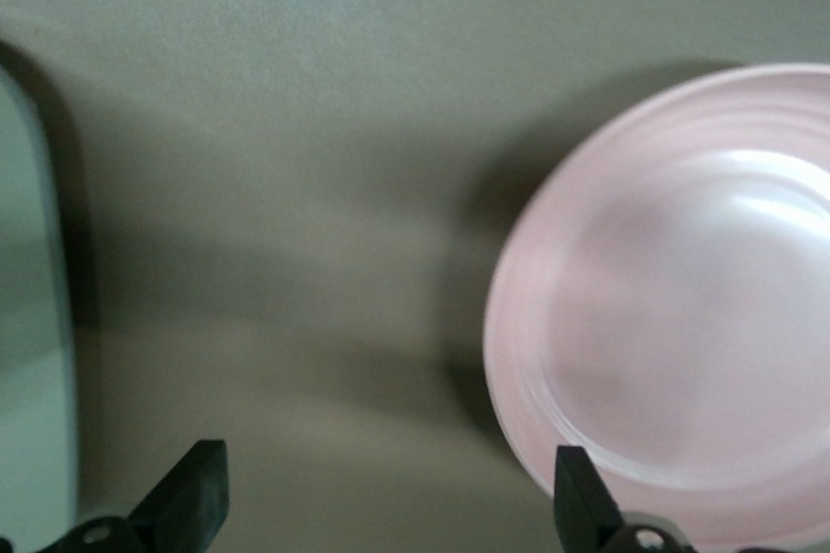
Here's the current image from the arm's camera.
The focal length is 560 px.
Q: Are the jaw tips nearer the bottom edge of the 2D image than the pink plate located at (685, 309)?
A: Yes.
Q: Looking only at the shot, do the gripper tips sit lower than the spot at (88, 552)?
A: No.
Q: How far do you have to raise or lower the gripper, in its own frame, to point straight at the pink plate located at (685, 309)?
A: Up 38 mm.
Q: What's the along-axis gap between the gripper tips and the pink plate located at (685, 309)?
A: 69 mm.
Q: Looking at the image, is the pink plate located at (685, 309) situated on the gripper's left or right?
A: Right.
